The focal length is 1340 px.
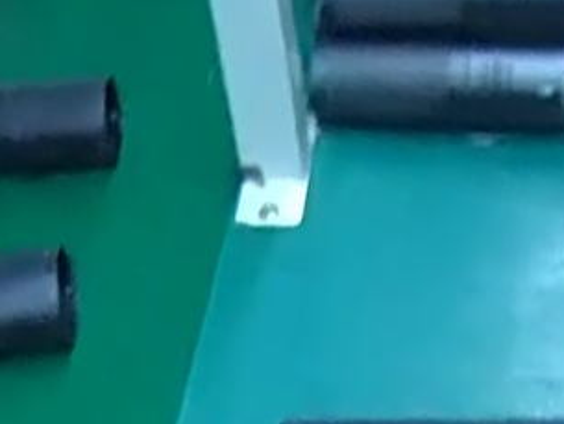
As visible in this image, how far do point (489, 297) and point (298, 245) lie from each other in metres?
0.118

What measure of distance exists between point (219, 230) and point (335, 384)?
0.183 m

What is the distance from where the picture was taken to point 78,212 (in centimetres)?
87.9

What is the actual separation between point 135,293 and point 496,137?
256 mm

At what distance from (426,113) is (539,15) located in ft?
0.327

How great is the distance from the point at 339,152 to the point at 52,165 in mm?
186

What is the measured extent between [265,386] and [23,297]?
0.143 m

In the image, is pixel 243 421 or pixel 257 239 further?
pixel 257 239

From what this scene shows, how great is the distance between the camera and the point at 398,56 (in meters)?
0.846

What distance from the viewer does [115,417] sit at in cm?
90.5

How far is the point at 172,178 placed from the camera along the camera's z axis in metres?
0.861

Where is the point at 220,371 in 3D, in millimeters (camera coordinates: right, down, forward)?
(-33, 87, 739)

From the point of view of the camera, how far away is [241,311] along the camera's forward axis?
30.24 inches

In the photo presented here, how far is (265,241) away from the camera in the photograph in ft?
2.667

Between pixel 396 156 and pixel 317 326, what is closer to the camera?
pixel 317 326

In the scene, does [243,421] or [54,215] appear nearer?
[243,421]

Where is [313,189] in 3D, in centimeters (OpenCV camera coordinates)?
(1.9, -1.4, 82.7)

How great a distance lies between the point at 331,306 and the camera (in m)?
0.762

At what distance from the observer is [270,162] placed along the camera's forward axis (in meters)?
0.821

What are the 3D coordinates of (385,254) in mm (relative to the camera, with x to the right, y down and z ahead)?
(62, 25, 798)

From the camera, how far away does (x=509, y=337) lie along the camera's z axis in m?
0.741
